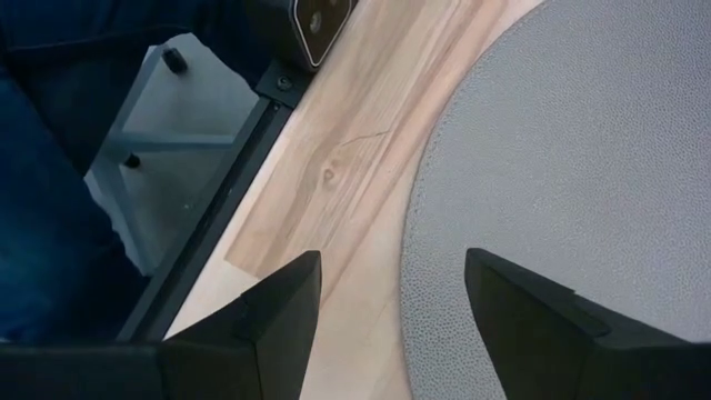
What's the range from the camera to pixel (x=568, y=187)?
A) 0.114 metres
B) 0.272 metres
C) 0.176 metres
C
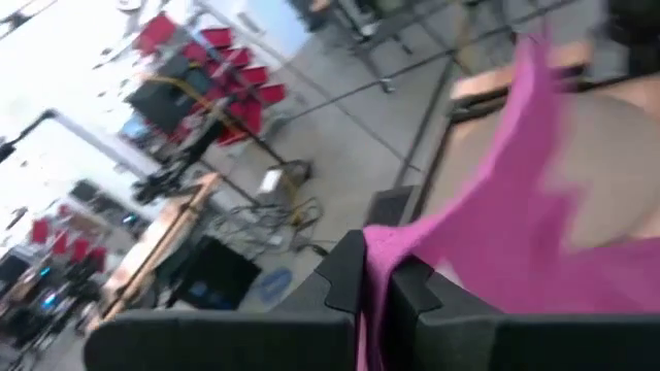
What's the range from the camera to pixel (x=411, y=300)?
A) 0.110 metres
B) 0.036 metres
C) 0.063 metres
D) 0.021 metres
C
